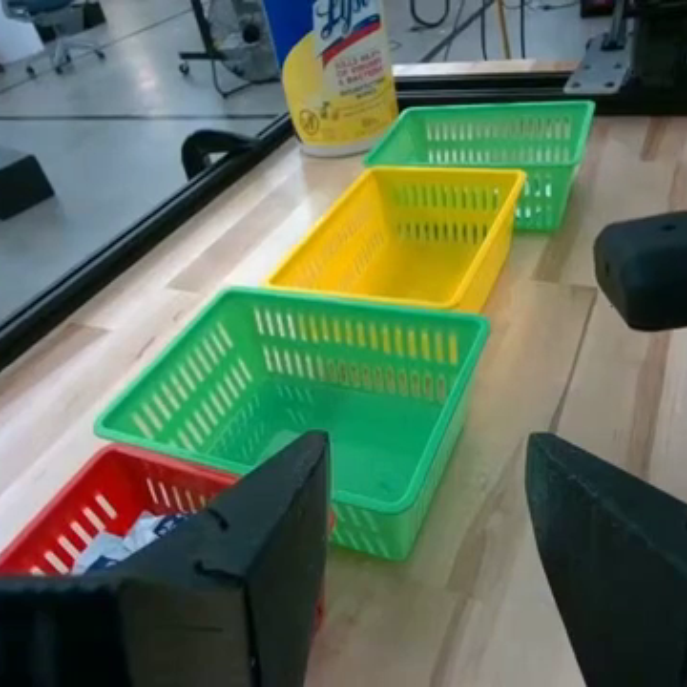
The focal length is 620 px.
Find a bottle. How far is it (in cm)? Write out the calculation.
Position in the image: (327, 31)
Opposite edges: (283, 82), (389, 60)
Size in pixels = √((389 − 283)² + (82 − 60)²) = 108 px
Actual size ≈ 10.1 cm
Depth = focal length × actual size ÷ size in pixels = 620 × 10.1 ÷ 108 = 58.0 cm
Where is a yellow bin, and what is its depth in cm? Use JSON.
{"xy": [409, 245], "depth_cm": 44.6}
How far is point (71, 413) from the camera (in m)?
0.373
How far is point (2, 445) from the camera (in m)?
0.360
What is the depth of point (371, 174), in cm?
42.7
